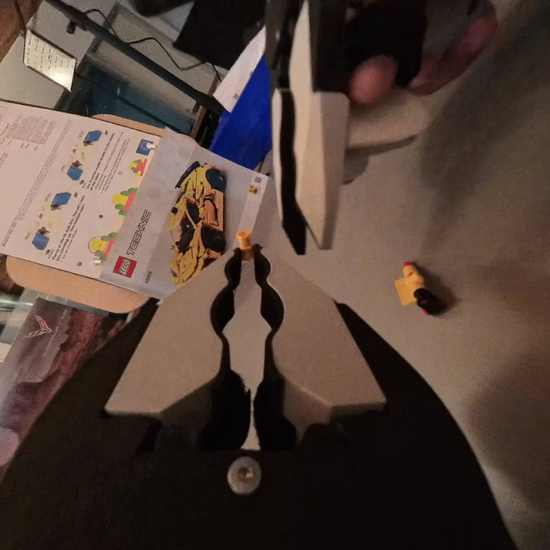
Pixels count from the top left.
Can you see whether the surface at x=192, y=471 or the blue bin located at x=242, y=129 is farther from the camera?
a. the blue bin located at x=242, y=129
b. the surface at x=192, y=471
a.
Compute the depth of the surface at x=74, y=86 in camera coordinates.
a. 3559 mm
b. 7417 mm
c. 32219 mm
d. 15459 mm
a.
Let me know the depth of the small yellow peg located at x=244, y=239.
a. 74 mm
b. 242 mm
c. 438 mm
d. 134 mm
d.
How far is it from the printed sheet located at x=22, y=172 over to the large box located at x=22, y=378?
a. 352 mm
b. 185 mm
a.
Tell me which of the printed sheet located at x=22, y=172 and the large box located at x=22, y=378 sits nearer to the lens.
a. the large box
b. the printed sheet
a.
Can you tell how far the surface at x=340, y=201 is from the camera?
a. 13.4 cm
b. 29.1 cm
b.
